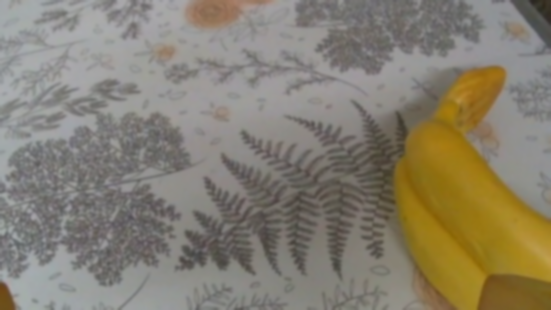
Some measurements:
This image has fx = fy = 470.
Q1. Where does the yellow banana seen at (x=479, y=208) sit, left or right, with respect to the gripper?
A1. Right.

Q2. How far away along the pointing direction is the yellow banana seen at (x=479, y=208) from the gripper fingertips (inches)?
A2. 3.4 inches.

